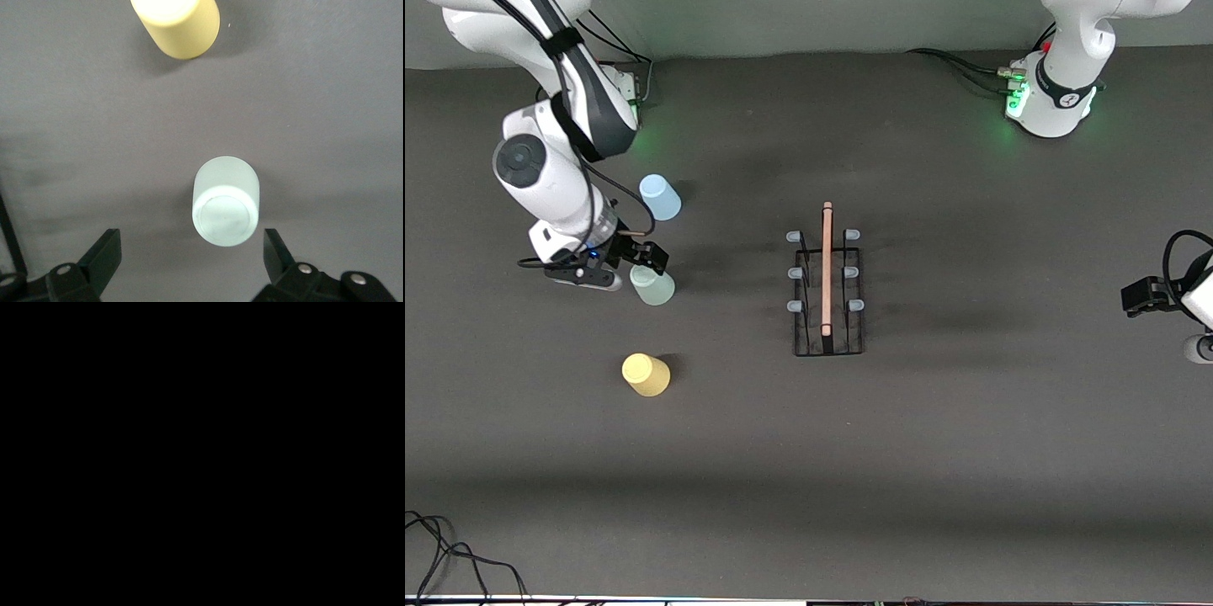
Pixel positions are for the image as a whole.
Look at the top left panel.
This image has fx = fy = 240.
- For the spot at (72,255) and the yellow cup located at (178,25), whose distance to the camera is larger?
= spot at (72,255)
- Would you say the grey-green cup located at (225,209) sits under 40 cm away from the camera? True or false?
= true
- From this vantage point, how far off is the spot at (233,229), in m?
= 0.209
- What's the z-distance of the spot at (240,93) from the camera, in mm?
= 269
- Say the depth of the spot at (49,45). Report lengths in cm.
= 27.6
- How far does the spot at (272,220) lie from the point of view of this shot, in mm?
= 293
